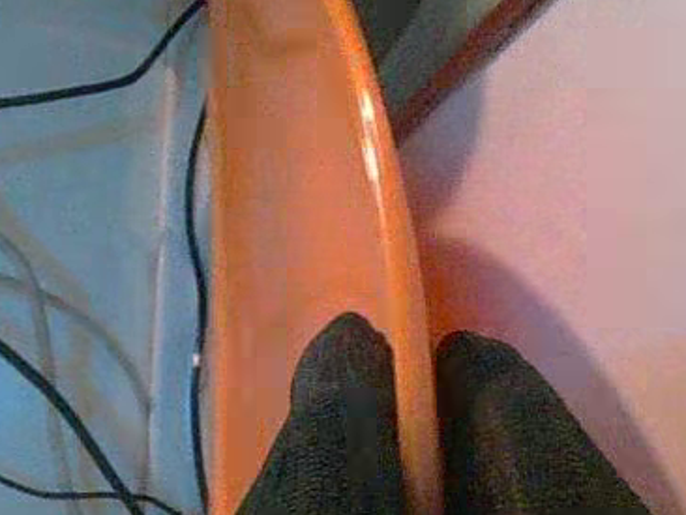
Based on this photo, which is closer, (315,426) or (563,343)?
(315,426)

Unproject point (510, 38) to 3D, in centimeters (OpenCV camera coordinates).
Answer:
(3.6, -4.7, 16.7)

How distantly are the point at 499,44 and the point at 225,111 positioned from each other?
9.7 centimetres

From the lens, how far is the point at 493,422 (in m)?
0.072

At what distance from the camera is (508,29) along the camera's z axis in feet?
0.552

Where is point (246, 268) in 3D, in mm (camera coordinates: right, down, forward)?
(-31, 4, 240)

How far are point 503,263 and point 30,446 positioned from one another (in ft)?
1.383

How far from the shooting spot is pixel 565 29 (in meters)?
0.147

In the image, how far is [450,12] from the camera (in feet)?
0.625

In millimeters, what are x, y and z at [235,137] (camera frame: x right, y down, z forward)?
(-33, -37, 236)

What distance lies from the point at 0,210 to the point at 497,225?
1.464 ft

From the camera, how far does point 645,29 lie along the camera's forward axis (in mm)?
125

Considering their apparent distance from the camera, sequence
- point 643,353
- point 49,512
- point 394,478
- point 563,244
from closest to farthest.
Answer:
point 394,478
point 643,353
point 563,244
point 49,512

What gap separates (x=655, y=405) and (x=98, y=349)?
471 millimetres

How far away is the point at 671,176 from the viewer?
115 mm

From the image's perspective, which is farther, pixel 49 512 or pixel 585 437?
pixel 49 512

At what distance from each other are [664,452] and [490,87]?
0.095 m

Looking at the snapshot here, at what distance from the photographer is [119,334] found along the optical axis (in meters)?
0.536

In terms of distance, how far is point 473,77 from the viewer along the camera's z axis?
18.3 cm

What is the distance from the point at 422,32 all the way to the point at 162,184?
15.56 inches

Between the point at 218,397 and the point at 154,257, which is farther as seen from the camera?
the point at 154,257

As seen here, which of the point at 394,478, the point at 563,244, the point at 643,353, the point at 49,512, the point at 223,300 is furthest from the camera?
the point at 49,512

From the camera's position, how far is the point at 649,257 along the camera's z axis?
0.117 metres
